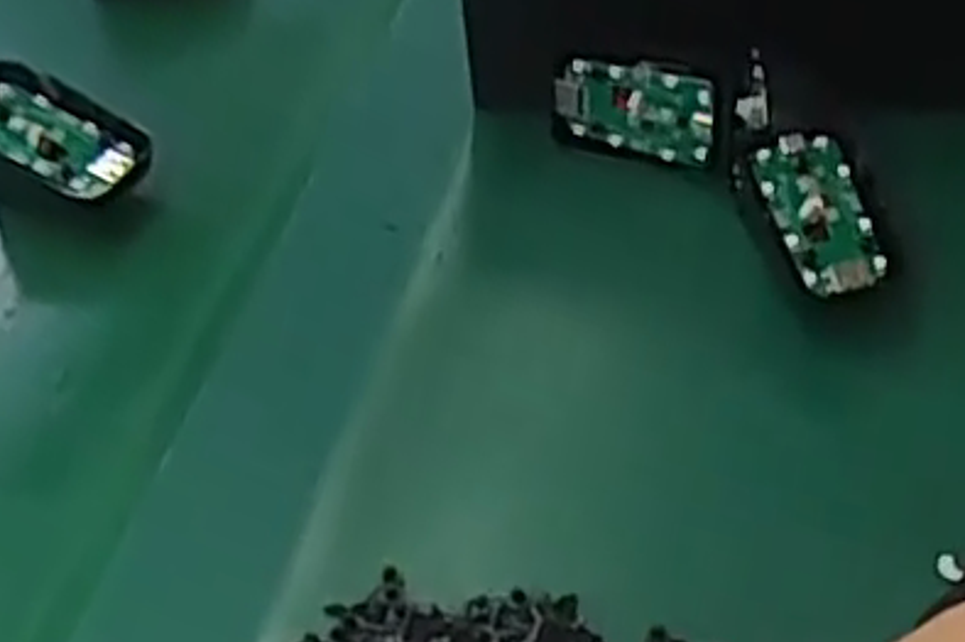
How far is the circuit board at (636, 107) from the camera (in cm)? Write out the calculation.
Opposite edges: (553, 89), (717, 126)
True span ≈ 6.3 cm
Span in the image = √((717 - 553)² + (126 - 89)²) = 168 px
Focal length ≈ 1440 px
Depth = focal length · true span / span in the image = 1440 · 6.3 / 168 = 54.0 cm
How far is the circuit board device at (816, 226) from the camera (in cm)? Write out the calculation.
Opposite edges: (778, 130), (861, 295)
True span ≈ 6.3 cm
Span in the image = √((861 - 778)² + (295 - 130)²) = 185 px
Depth = focal length · true span / span in the image = 1440 · 6.3 / 185 = 49.0 cm
